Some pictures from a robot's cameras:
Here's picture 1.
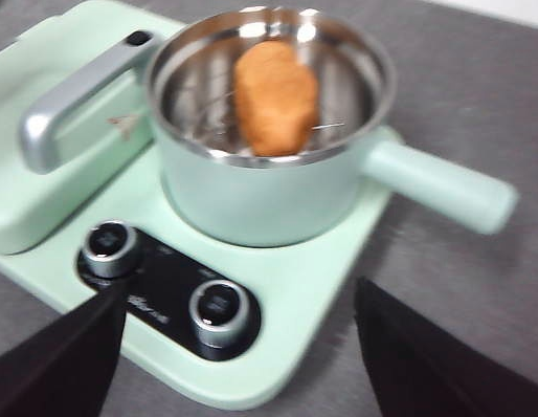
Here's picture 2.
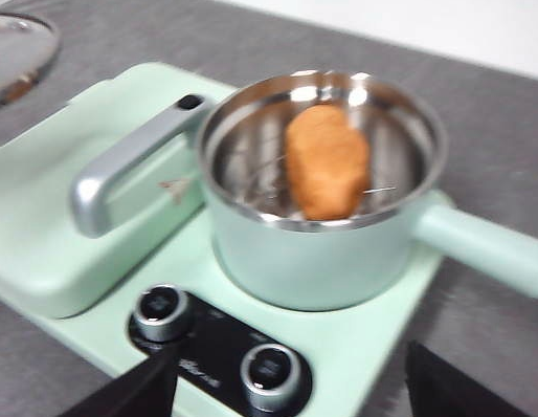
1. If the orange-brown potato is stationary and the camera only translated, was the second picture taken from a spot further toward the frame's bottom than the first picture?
no
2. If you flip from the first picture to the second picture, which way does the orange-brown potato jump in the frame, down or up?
down
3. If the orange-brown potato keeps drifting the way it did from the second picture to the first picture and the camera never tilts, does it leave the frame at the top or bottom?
top
